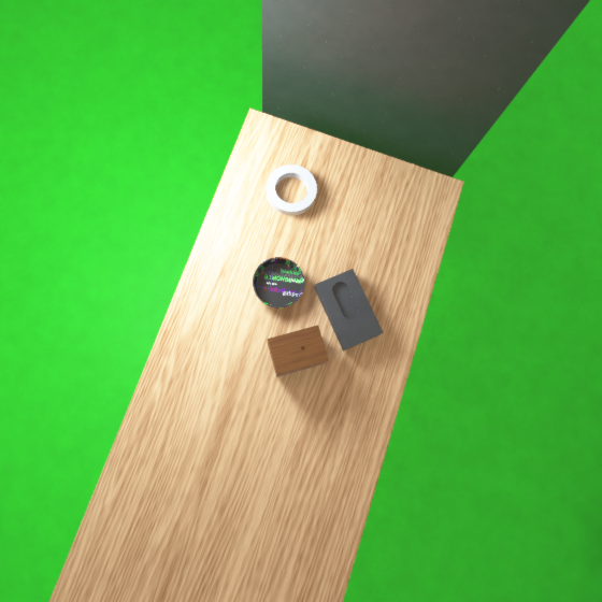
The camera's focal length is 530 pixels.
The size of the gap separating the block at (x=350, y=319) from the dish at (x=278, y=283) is 0.9 inches.
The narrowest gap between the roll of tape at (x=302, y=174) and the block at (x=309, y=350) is 10.6 inches.
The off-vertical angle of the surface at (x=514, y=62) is 0 degrees.
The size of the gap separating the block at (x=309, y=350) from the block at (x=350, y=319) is 1.4 inches.
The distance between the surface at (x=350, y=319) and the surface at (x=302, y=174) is 14.0 inches.
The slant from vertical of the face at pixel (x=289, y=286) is 90 degrees.
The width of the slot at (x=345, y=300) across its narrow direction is 1.4 inches.
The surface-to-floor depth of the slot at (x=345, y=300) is 0.3 inches.
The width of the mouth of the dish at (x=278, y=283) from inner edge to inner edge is 4.3 inches.
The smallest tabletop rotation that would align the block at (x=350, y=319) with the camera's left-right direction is 66 degrees.
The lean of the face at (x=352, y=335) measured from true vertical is 90 degrees.
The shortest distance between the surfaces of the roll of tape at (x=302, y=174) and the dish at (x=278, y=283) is 4.3 inches.
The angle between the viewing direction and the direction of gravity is 13 degrees.
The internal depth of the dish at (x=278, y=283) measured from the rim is 0.9 inches.
